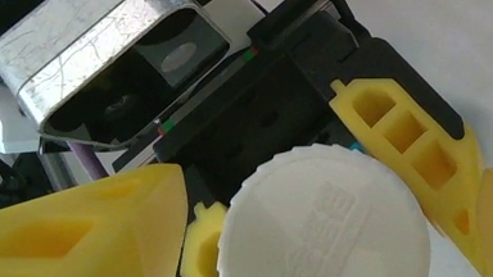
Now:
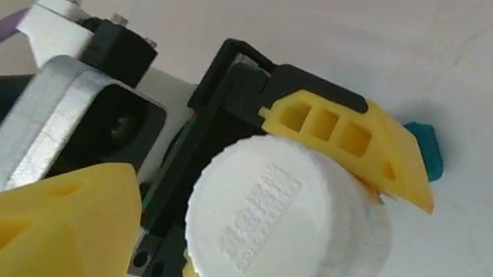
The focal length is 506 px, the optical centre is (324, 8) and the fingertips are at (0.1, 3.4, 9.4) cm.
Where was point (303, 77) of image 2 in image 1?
[397, 64]
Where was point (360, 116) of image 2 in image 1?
[451, 141]
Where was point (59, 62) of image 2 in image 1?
out of view
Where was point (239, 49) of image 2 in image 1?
out of view
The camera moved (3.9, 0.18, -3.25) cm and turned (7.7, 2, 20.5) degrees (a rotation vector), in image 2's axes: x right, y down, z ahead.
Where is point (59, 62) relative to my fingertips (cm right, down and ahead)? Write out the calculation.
In image 1: out of view, so can't triangulate
Estimated depth: about 16.2 cm
Right of the camera = (x - centre x) * depth / focal length = (59 - 324) * 16.2 / 506 = -8.5 cm
Down from the camera = (y - centre y) * depth / focal length = (62 - 8) * 16.2 / 506 = 1.7 cm
From the fingertips = (right, down, depth) - fingertips = (-8.5, 1.7, 16.2) - (0.1, 3.4, 9.4) = (-8.6, -1.7, 6.8) cm
Between the fingers? no
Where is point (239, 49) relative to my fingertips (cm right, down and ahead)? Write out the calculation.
In image 1: out of view, so can't triangulate
Estimated depth: about 23.0 cm
Right of the camera = (x - centre x) * depth / focal length = (239 - 324) * 23.0 / 506 = -3.9 cm
Down from the camera = (y - centre y) * depth / focal length = (49 - 8) * 23.0 / 506 = 1.9 cm
From the fingertips = (right, down, depth) - fingertips = (-3.9, 1.9, 23.0) - (0.1, 3.4, 9.4) = (-4.0, -1.5, 13.6) cm
Between the fingers? no
